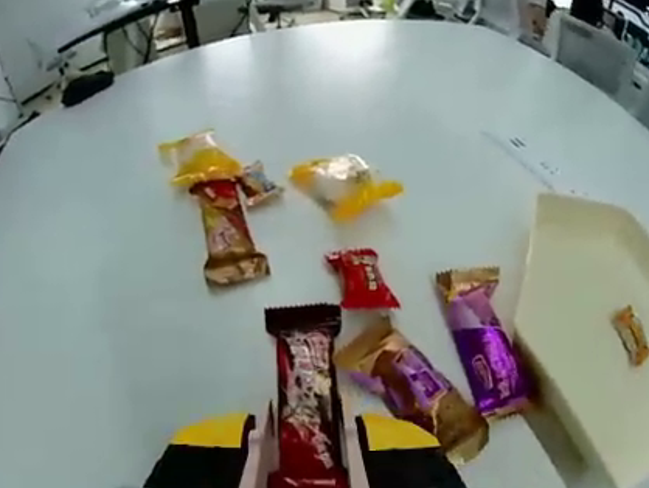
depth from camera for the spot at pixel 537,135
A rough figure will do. That's 30 cm.
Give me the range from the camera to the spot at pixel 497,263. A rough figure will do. Estimated at 19 cm.
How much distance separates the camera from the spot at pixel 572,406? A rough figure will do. Looks like 10 cm.
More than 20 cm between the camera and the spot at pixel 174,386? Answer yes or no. No.
